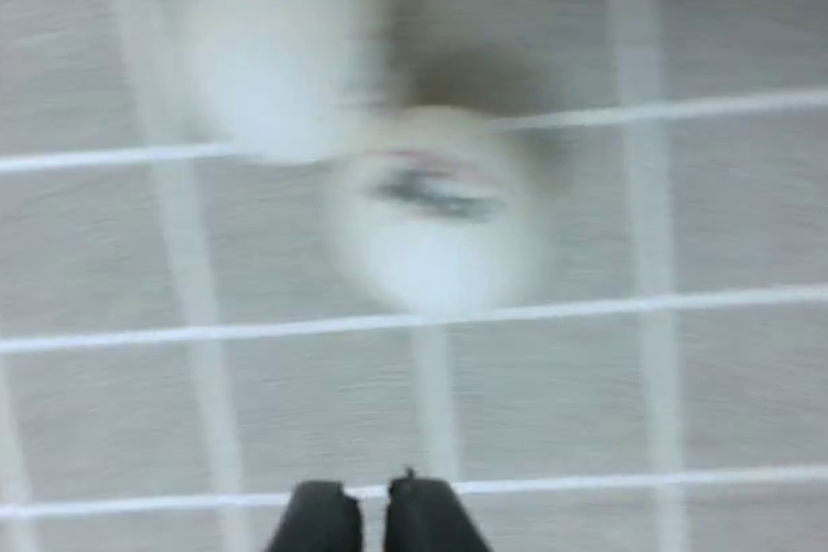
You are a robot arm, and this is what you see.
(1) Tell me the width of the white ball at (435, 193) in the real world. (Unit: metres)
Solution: About 0.037 m across.
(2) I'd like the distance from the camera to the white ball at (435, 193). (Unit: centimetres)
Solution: 20.8 cm.
